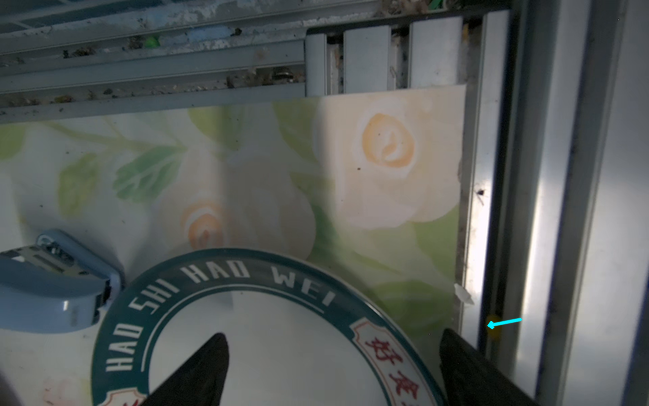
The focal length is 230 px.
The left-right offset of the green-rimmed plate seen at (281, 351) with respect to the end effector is 1 inch left.
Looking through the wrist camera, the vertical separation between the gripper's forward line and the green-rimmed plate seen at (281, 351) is 1 inch down.
